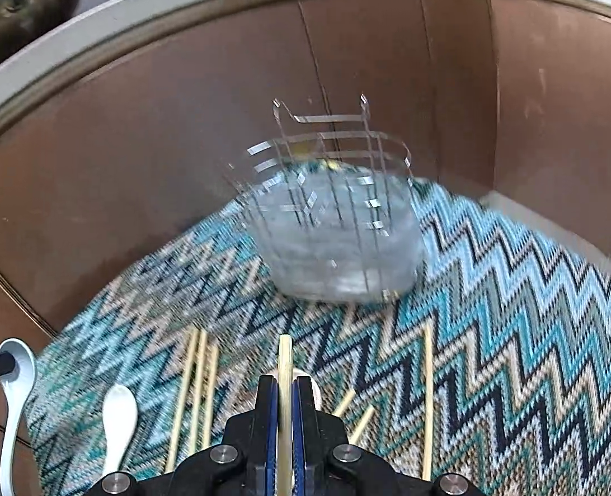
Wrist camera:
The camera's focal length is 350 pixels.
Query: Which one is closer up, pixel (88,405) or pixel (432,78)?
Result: Pixel (88,405), it seems.
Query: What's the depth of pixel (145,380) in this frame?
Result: 29.3 cm from the camera.
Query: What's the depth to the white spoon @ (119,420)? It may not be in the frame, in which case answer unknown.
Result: I'd estimate 25.0 cm.
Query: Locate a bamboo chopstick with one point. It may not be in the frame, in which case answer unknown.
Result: (285,364)
